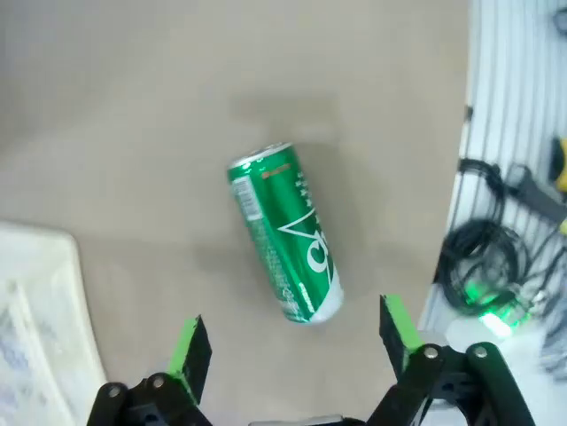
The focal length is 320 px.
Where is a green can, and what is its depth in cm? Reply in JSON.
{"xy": [270, 190], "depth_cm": 21.4}
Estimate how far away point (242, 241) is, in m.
0.259
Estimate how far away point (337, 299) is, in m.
0.246
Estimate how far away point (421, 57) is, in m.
0.235
